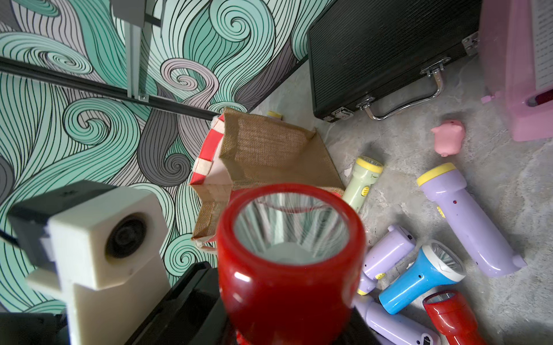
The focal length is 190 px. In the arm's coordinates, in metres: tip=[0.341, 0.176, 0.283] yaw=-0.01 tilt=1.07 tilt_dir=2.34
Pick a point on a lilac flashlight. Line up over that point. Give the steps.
Lilac flashlight: at (442, 183)
Going straight down, the gripper lands at: (447, 240)
Error right in the image ≈ 0.013 m, after correcting for the viewing angle (in raw pixels, the point is left of the landing spot)
Error up in the image ≈ 0.067 m
Image right, in the arm's axes = (cos(yaw), sin(yaw)) = (cos(-0.01), sin(-0.01)) = (1.000, -0.010)
Image up, in the arm's axes = (-sin(yaw), cos(yaw)) = (0.010, 1.000)
Move = error right · image right + error up · image up = 0.013 · (1.000, -0.010) + 0.067 · (0.010, 1.000) = (0.014, 0.067) m
Goal = tip + move = (0.341, 0.176) + (0.014, 0.067) = (0.355, 0.243) m
Distance to move = √(0.014² + 0.067²) = 0.068 m
Lined up before moving (within 0.02 m)? 0.068 ≥ 0.02, so no
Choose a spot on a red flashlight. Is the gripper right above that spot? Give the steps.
Red flashlight: at (446, 306)
Going straight down, the gripper lands at: (447, 240)
Error right in the image ≈ -0.003 m
Error up in the image ≈ -0.068 m
Image right, in the arm's axes = (cos(yaw), sin(yaw)) = (cos(-0.01), sin(-0.01)) = (1.000, -0.010)
Image up, in the arm's axes = (-sin(yaw), cos(yaw)) = (0.010, 1.000)
Move = error right · image right + error up · image up = -0.003 · (1.000, -0.010) + (-0.068) · (0.010, 1.000) = (-0.004, -0.068) m
Goal = tip + move = (0.341, 0.176) + (-0.004, -0.068) = (0.337, 0.108) m
Distance to move = √((-0.004)² + (-0.068)²) = 0.068 m
Lined up (within 0.02 m)? 0.068 ≥ 0.02, so no
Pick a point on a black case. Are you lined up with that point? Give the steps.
Black case: at (373, 41)
Going straight down, the gripper lands at: (447, 240)
Error right in the image ≈ -0.038 m
Error up in the image ≈ 0.285 m
Image right, in the arm's axes = (cos(yaw), sin(yaw)) = (cos(-0.01), sin(-0.01)) = (1.000, -0.010)
Image up, in the arm's axes = (-sin(yaw), cos(yaw)) = (0.010, 1.000)
Move = error right · image right + error up · image up = -0.038 · (1.000, -0.010) + 0.285 · (0.010, 1.000) = (-0.035, 0.285) m
Goal = tip + move = (0.341, 0.176) + (-0.035, 0.285) = (0.306, 0.461) m
Distance to move = √((-0.035)² + 0.285²) = 0.287 m
Lined up (within 0.02 m)? 0.287 ≥ 0.02, so no
